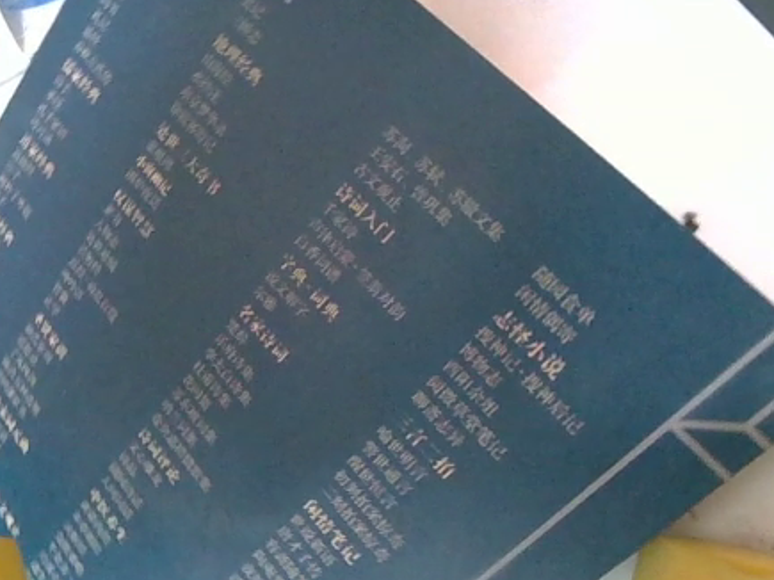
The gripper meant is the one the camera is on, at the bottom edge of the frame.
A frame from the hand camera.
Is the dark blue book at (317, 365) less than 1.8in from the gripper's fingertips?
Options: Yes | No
Yes
